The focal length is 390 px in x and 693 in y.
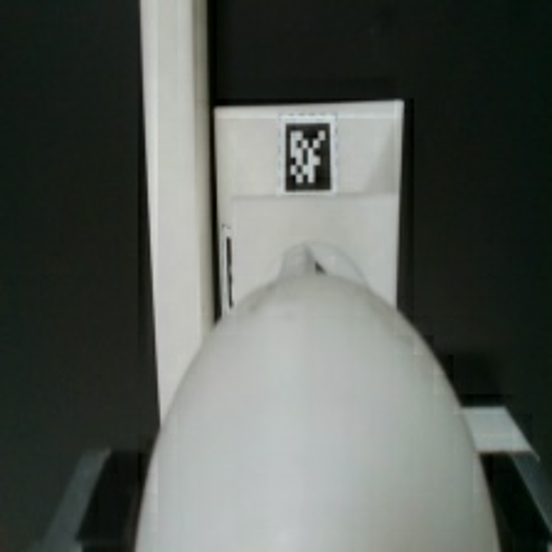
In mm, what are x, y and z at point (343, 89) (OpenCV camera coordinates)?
(30, -48, 183)

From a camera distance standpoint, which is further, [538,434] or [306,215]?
[538,434]

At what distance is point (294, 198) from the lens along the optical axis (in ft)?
0.42

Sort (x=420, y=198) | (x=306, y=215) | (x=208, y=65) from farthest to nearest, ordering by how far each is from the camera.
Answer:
(x=420, y=198) → (x=208, y=65) → (x=306, y=215)

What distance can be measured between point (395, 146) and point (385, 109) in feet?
0.03

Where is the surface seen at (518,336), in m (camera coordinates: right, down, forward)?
(0.121, 0.018, 0.198)

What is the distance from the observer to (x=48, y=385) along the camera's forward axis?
0.21 m

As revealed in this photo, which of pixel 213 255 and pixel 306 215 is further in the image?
pixel 213 255

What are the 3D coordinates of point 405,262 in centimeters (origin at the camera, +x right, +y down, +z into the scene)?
(6.2, -0.3, 19.4)

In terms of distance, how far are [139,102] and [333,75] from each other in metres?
0.09

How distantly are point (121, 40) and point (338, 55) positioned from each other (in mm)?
101

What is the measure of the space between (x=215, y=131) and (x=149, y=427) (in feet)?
0.32

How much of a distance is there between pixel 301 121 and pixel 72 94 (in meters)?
0.11

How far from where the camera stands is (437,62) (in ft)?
0.59

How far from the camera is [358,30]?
17.9 centimetres

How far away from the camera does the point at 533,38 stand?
0.581 ft

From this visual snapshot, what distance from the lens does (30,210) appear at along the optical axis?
195 millimetres

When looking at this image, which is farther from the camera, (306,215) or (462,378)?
(462,378)

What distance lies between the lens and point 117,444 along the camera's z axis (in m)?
0.21

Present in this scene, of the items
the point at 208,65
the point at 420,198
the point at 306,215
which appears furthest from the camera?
the point at 420,198

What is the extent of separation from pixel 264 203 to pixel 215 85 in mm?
70

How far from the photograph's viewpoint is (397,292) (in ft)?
0.65

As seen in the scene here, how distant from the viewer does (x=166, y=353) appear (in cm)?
17.3
